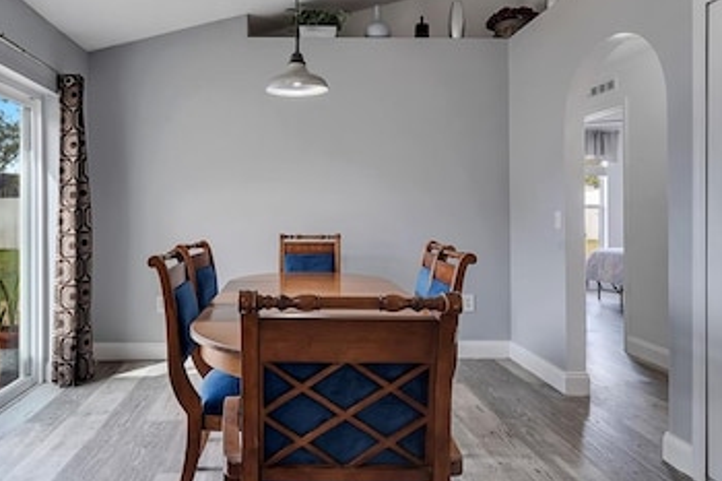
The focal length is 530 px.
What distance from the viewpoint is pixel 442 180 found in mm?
4391

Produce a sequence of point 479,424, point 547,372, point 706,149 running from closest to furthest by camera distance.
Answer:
point 706,149, point 479,424, point 547,372

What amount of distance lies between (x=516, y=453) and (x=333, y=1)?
353 cm

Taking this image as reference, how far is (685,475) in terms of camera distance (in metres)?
2.66

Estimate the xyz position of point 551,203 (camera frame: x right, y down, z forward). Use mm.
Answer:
(1262, -278, 3802)

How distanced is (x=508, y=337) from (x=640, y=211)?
1.46 m

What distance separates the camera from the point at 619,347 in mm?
4951

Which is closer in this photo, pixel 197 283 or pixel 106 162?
pixel 197 283

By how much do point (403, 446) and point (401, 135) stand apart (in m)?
3.34

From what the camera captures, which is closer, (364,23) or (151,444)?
(151,444)

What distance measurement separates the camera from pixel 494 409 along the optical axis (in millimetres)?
3386

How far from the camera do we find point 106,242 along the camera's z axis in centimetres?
403

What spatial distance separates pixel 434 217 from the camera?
173 inches

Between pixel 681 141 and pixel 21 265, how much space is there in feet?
12.7

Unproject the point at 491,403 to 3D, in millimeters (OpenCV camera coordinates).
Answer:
(766, 973, 3488)

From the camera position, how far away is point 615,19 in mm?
3000

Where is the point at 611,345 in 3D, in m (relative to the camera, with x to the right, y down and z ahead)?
(2.12, 0.87, 5.03)

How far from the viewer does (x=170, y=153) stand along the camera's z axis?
403 cm

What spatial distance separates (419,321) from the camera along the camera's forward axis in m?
1.17

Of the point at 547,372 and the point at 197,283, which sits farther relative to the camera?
the point at 547,372

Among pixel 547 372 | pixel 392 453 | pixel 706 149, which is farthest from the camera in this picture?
pixel 547 372

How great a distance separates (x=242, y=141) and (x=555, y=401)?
2827mm

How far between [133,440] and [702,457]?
2.63m
